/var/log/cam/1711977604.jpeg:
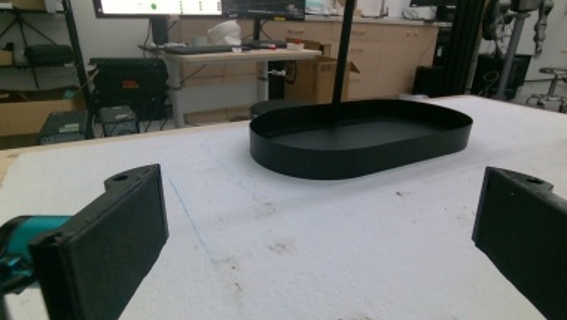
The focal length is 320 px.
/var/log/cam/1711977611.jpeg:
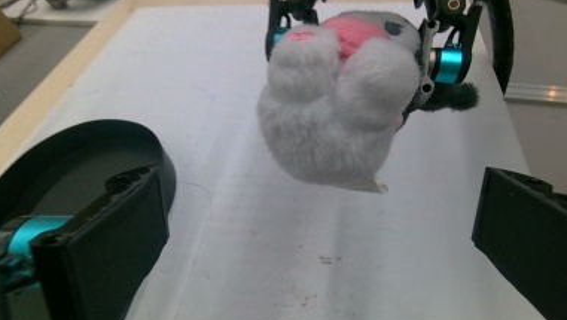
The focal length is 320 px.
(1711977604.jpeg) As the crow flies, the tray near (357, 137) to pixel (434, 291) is 26.1 cm.
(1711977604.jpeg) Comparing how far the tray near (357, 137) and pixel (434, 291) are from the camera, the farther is the tray near (357, 137).
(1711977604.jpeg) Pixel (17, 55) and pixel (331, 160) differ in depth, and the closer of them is pixel (331, 160).
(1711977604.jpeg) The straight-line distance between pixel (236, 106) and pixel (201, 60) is 71.8 cm.
